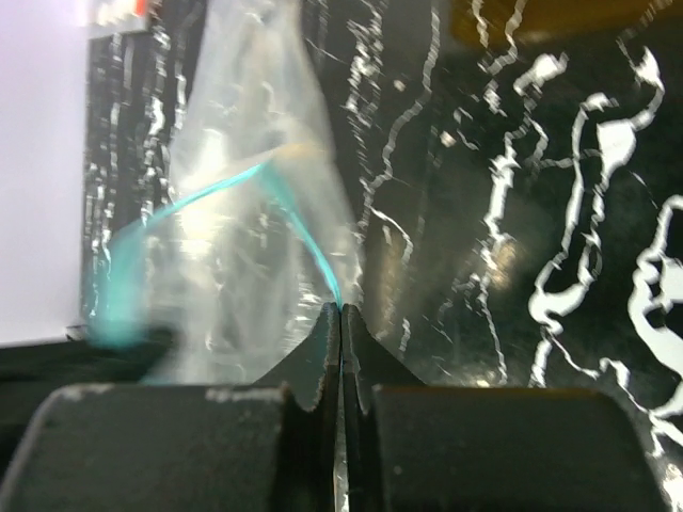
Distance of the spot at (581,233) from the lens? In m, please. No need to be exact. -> 0.18 meters
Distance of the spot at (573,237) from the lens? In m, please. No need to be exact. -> 0.19 meters
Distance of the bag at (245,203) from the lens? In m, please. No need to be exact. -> 0.35 meters
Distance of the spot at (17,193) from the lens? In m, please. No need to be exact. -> 0.60 meters
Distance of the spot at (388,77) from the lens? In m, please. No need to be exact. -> 0.25 meters
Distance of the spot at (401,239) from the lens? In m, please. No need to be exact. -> 0.25 meters
